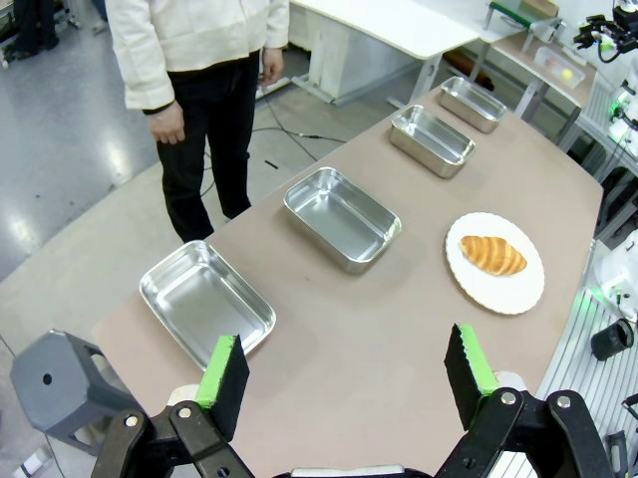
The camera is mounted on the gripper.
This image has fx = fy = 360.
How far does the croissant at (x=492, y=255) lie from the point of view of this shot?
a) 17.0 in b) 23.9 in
b

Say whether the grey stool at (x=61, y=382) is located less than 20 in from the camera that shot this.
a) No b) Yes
a

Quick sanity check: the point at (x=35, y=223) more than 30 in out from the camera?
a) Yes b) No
a

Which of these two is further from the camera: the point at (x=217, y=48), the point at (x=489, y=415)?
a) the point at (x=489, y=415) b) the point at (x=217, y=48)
b

